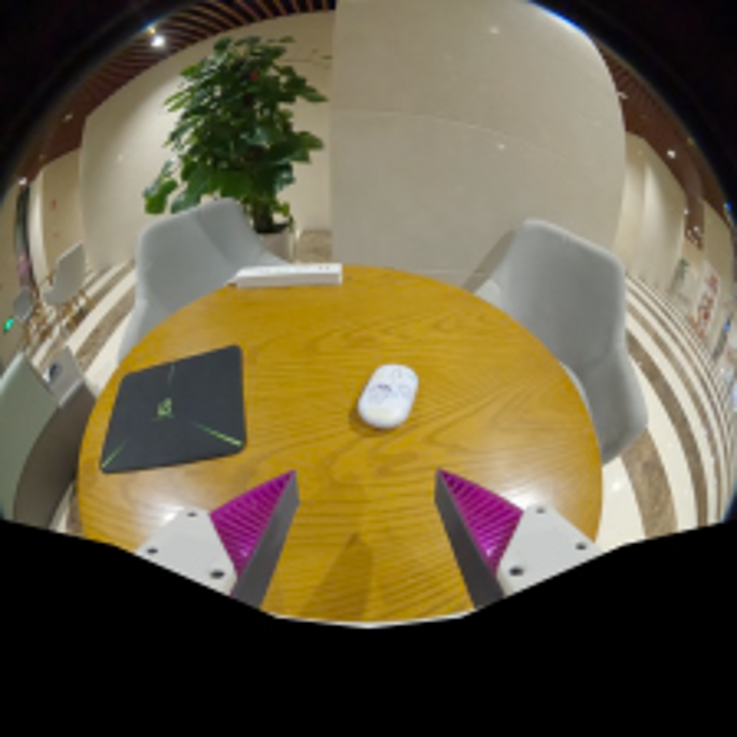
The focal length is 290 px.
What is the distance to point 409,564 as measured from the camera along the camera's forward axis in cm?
21.6

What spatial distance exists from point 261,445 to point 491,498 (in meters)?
0.264

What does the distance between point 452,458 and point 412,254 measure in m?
0.911

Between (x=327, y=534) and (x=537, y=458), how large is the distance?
0.257m

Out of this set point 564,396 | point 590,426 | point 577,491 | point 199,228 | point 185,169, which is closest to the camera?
point 577,491

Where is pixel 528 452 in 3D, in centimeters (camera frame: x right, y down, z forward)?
(19.5, 10.4, 30.3)

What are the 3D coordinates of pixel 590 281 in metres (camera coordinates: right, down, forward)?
(0.790, -0.307, 0.760)

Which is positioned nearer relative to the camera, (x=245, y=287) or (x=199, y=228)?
(x=245, y=287)

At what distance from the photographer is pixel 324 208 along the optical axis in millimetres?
3176

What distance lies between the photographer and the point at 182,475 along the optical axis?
26.3cm

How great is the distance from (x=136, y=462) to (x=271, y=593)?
236 mm

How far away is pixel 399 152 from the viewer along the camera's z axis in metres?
0.756

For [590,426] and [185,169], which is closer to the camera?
[590,426]

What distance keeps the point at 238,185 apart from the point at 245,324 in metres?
1.146

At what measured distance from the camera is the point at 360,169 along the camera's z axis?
791 millimetres

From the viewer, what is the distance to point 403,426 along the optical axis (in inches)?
13.15

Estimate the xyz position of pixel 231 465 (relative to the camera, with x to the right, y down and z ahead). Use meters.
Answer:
(-0.153, 0.109, 0.282)

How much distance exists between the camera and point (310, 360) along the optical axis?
1.351 feet

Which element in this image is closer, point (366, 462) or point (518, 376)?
point (366, 462)

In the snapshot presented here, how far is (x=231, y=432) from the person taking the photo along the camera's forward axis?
12.24 inches

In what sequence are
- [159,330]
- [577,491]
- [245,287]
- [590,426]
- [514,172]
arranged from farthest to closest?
[514,172] > [245,287] > [159,330] > [590,426] > [577,491]

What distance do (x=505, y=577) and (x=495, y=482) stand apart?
0.249 metres

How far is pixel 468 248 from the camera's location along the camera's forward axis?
1.025 metres
